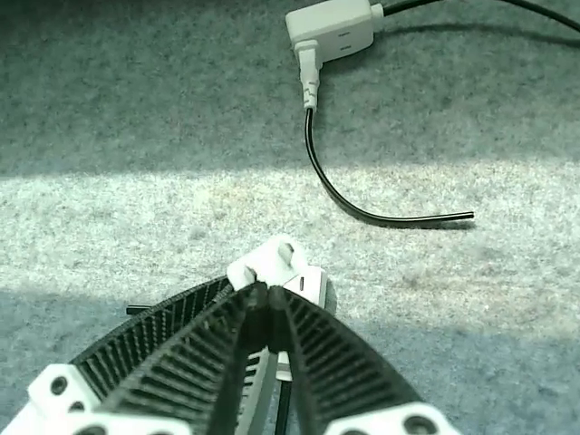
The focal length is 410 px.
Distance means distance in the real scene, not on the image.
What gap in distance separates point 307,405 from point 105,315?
0.20 meters

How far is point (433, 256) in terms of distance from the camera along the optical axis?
211mm

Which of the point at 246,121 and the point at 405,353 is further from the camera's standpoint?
the point at 246,121

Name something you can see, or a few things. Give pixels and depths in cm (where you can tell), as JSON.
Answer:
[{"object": "plug", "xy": [309, 68], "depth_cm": 23.6}, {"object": "white outlet block", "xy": [283, 266]}, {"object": "short black cord", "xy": [362, 213]}]

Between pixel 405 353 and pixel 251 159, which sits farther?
pixel 251 159

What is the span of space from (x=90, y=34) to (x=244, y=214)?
0.20 meters

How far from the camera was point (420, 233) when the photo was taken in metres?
0.21

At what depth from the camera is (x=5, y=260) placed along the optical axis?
0.27 metres

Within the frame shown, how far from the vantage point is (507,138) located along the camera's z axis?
0.725 feet

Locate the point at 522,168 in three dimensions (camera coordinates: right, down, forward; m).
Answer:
(0.115, -0.026, 0.215)

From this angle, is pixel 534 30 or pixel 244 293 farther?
pixel 534 30

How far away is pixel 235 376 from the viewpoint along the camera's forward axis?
0.300ft

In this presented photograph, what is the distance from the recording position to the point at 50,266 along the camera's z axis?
0.842 ft

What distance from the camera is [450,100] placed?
0.771 ft

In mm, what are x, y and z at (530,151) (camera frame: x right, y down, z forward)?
(121, -35, 216)

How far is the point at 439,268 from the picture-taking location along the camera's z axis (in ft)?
0.69

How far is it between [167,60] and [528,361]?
0.28 m

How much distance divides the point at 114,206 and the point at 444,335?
20.8 cm
